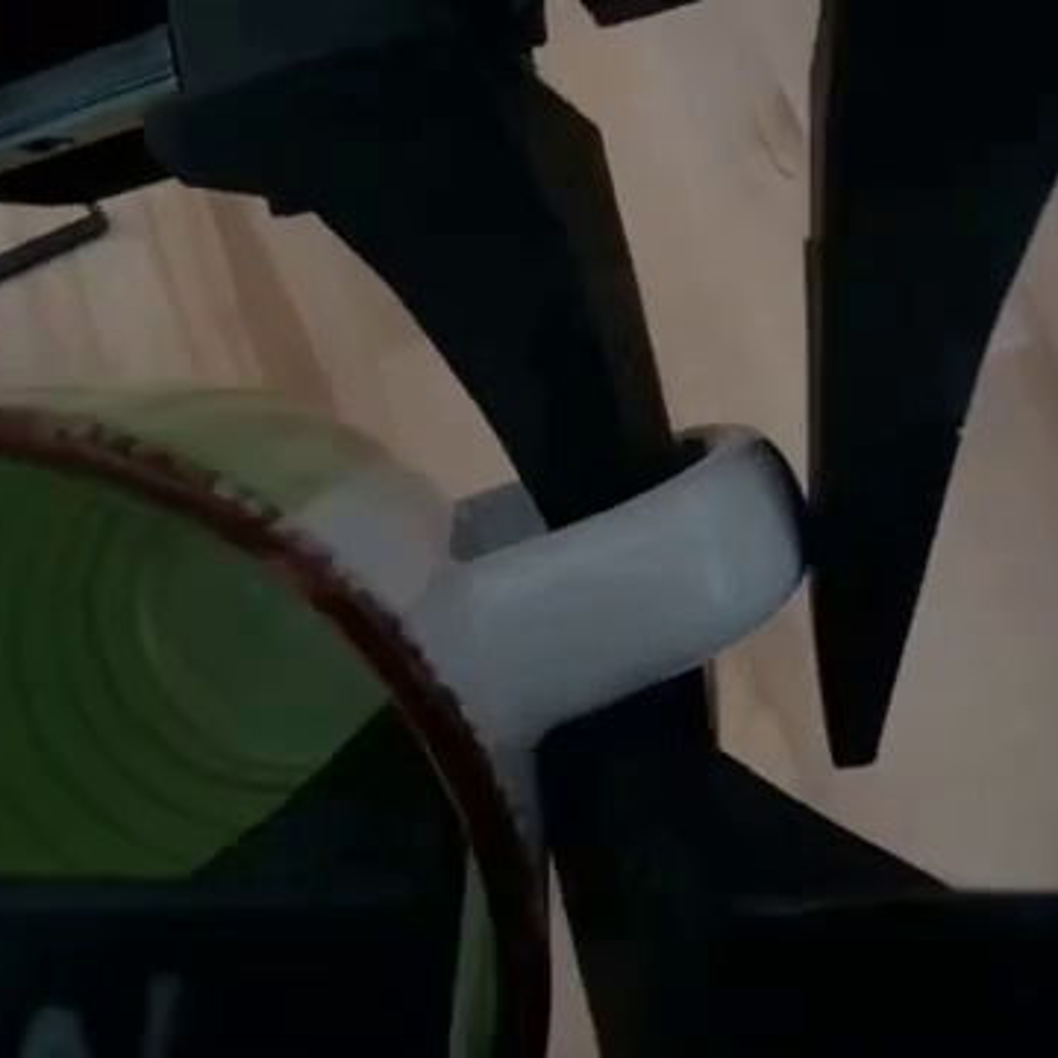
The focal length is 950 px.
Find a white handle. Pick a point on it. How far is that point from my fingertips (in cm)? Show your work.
Where the fingertips would meet: pixel (520, 704), depth ≈ 11.0 cm
White handle: pixel (598, 606), depth ≈ 8.6 cm
Ahead = object depth - fingertip depth = 8.6 - 11.0 = -2.4 cm
Right of the fingertips ≈ 0.5 cm
Down from the fingertips ≈ -1.3 cm
Distance = √(ahead² + right² + down²) = √((-2.4)² + 0.5² + (-1.3)²) = 2.8 cm
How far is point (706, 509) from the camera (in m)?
0.09
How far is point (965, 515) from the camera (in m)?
0.34
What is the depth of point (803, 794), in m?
0.33
